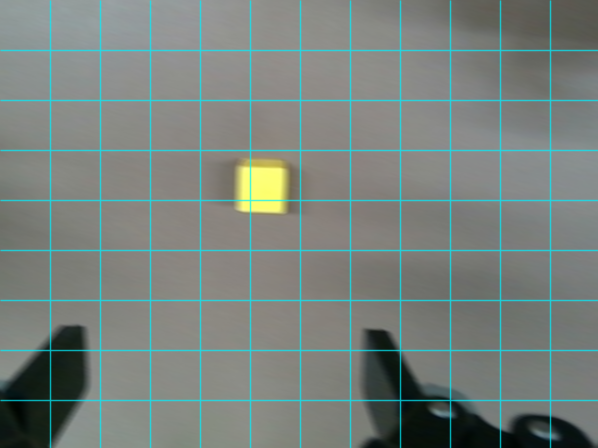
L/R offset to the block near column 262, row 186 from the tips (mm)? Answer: 16 mm right
